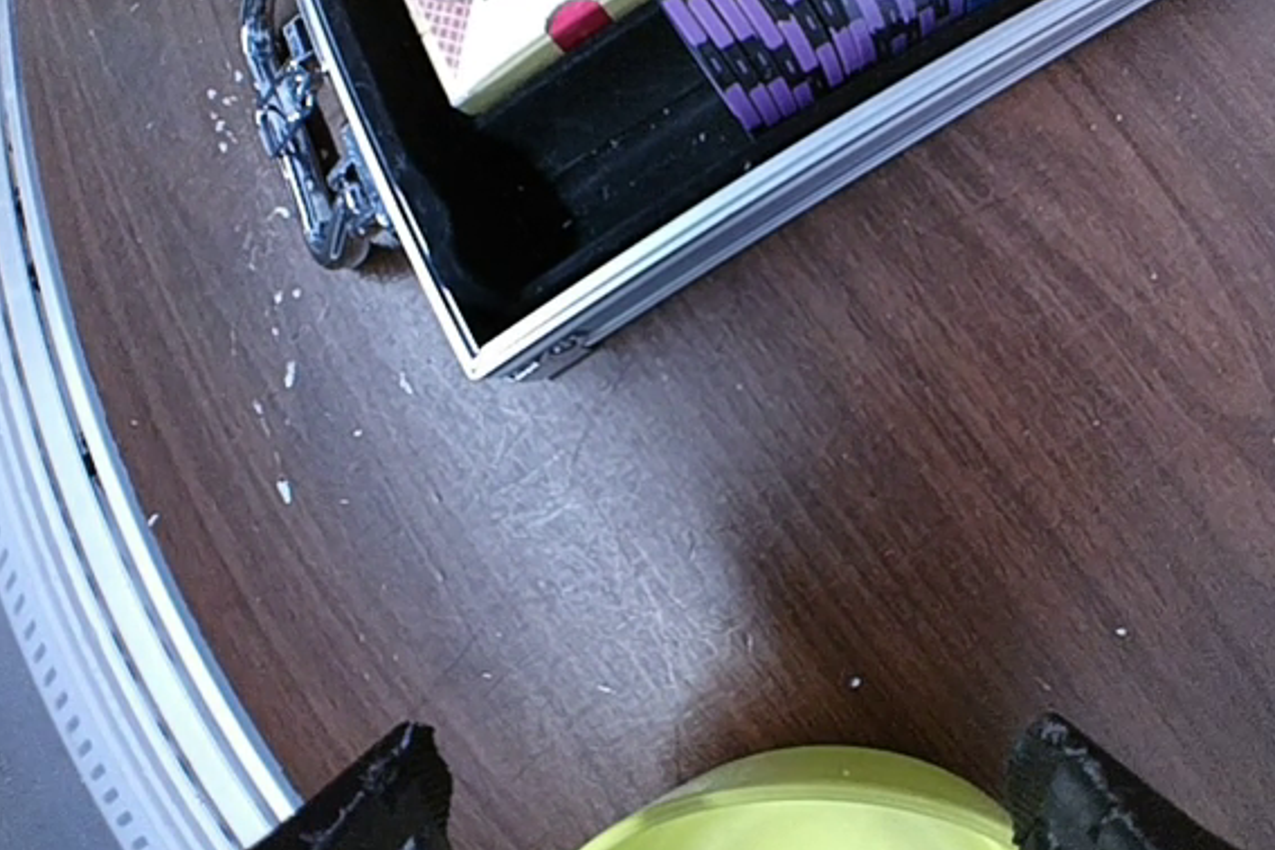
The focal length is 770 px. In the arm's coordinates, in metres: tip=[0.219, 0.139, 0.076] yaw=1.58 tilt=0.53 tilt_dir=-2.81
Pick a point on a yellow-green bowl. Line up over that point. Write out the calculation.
Yellow-green bowl: pixel (792, 826)
Going straight down, the gripper lands at: (787, 635)
Offset right in the picture ≈ 0.002 m
Offset up in the picture ≈ -0.047 m
Picture right, in the arm's axes = (cos(yaw), sin(yaw)) = (cos(1.58), sin(1.58)) = (-0.009, 1.000)
Picture up, in the arm's axes = (-sin(yaw), cos(yaw)) = (-1.000, -0.009)
Move = offset right × picture right + offset up × picture up = 0.002 × (-0.009, 1.000) + (-0.047) × (-1.000, -0.009) = (0.047, 0.002) m
Target = tip + move = (0.219, 0.139) + (0.047, 0.002) = (0.266, 0.141) m
Length of the move = √(0.047² + 0.002²) = 0.047 m
Lined up before the move (within 0.02 m)? 0.047 ≥ 0.02, so no
